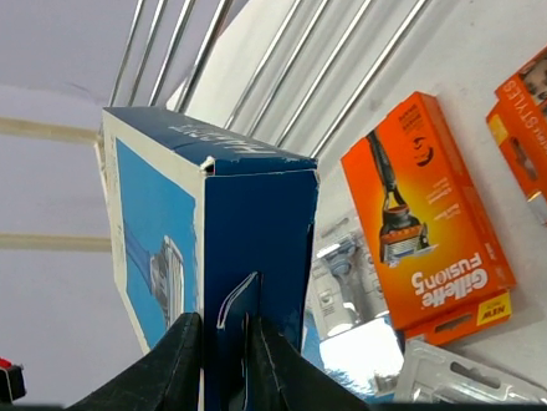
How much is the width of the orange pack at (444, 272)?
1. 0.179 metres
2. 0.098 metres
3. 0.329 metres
2
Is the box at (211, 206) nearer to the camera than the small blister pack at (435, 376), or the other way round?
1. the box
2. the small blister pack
1
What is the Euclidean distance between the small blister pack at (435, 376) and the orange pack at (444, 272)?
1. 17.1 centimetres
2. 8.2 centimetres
2
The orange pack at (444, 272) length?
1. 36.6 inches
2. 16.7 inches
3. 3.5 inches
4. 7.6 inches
4
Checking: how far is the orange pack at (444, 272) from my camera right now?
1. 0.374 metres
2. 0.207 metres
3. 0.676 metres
1
